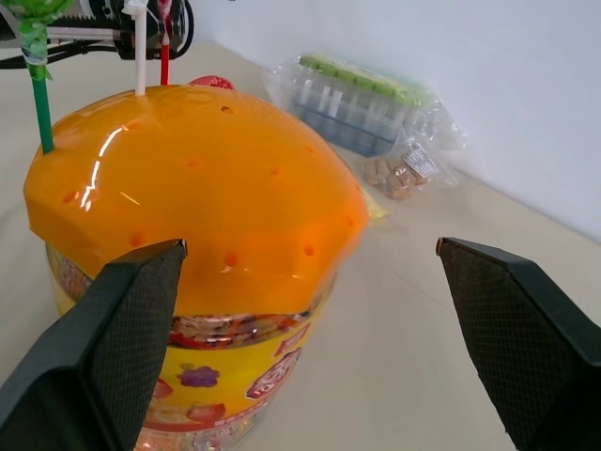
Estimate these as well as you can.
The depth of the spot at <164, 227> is 11.2 centimeters.
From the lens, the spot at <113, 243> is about 11.1 centimeters away.
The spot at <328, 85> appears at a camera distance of 62.6 centimeters.
